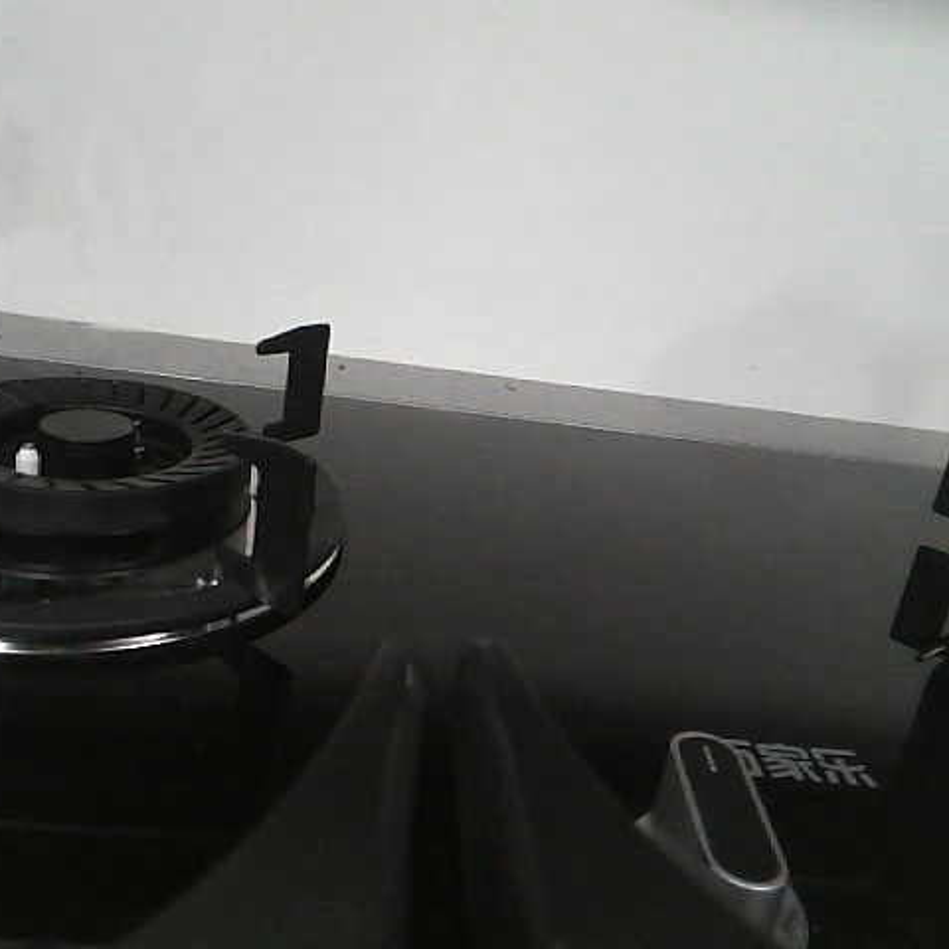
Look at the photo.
measured fingertip distance to the knob at pixel (726, 841) - 8.9 cm
